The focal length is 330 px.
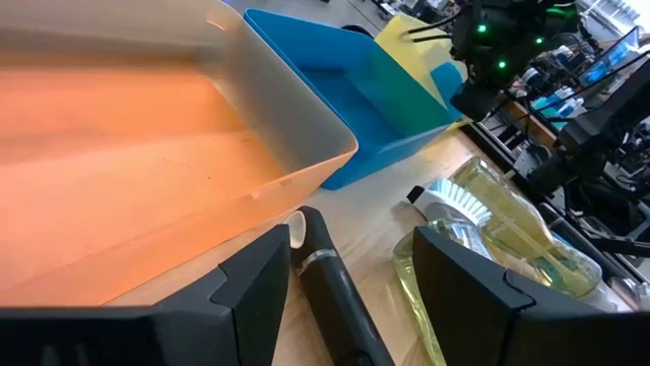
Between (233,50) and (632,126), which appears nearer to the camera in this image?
(233,50)

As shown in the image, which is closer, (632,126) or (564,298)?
(564,298)

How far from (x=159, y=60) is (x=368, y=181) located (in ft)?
0.77

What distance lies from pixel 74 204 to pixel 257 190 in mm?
103

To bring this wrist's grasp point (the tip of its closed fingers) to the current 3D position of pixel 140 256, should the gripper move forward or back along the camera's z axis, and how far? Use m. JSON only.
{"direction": "forward", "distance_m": 0.034}

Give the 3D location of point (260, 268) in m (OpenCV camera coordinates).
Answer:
(-0.015, 0.018, 0.073)

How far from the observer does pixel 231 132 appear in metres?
0.29

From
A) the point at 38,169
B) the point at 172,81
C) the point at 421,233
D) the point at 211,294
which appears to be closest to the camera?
the point at 211,294

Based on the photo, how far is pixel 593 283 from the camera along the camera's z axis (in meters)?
0.35

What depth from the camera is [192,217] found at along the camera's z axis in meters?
0.15

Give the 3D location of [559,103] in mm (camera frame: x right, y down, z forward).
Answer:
(1161, -416, 1630)

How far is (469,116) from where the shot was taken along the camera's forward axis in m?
0.54

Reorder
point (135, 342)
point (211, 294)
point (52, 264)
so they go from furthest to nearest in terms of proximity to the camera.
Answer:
1. point (52, 264)
2. point (211, 294)
3. point (135, 342)

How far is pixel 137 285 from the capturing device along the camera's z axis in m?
0.17

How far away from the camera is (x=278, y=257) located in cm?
8.4

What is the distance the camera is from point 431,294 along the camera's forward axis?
0.09 meters

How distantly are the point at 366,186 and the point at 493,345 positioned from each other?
0.955 feet

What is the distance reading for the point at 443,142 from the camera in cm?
58.0

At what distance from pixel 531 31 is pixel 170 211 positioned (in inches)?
19.74

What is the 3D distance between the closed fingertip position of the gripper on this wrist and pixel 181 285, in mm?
124

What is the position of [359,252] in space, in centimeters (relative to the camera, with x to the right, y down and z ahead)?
(2.7, 5.6, 28.0)

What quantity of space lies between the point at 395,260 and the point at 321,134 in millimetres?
127

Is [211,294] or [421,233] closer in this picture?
[211,294]

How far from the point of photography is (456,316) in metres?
0.08

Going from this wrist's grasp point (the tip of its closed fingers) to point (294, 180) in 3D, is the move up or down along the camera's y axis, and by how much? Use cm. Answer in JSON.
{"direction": "up", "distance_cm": 2.3}

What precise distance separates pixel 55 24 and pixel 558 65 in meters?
2.21

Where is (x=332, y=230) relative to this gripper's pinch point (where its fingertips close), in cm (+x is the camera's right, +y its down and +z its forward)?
(-0.6, 1.8, 17.2)
